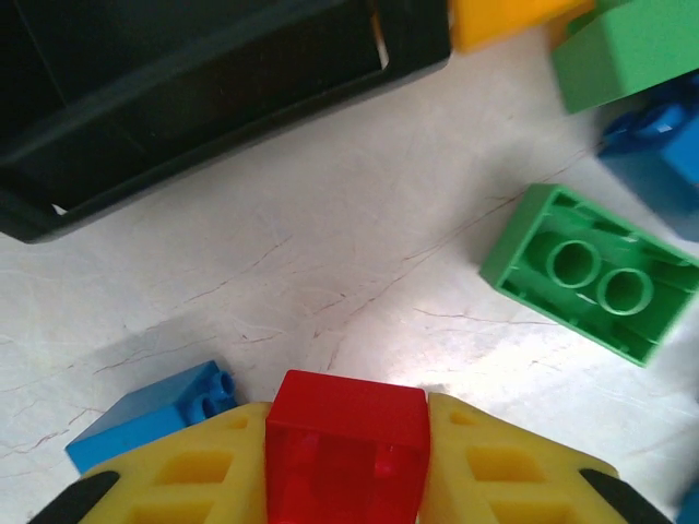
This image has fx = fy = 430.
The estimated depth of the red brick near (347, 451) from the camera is 8 centimetres.
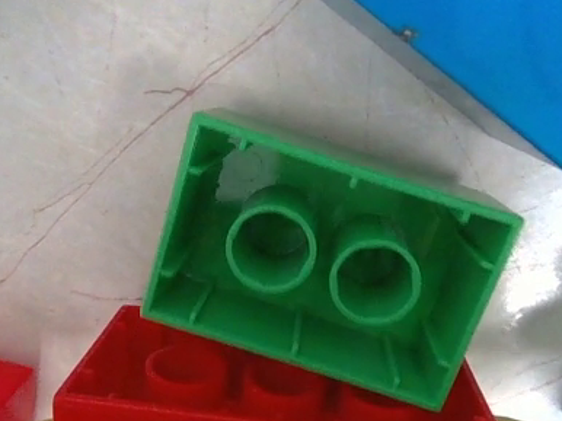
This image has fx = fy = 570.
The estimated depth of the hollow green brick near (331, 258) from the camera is 9 centimetres.
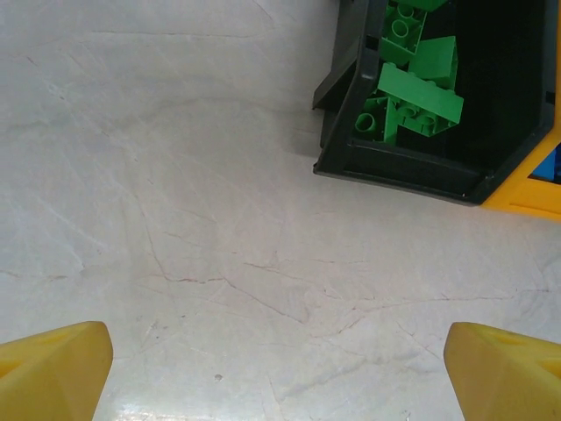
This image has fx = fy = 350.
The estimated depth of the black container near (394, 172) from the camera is 21 centimetres.
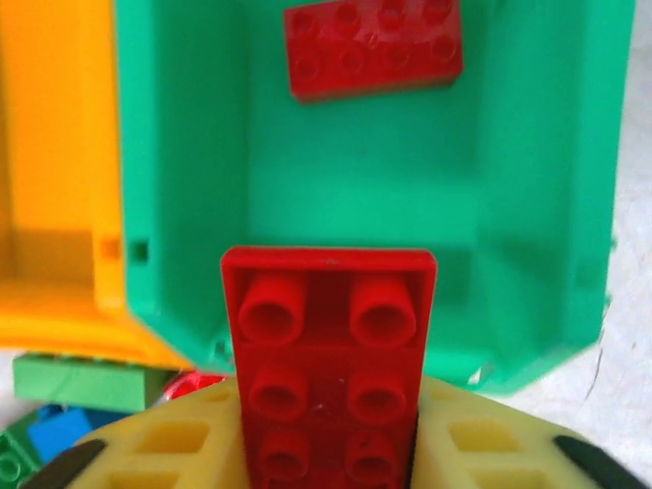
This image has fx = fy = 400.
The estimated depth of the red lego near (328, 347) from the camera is 6 centimetres.
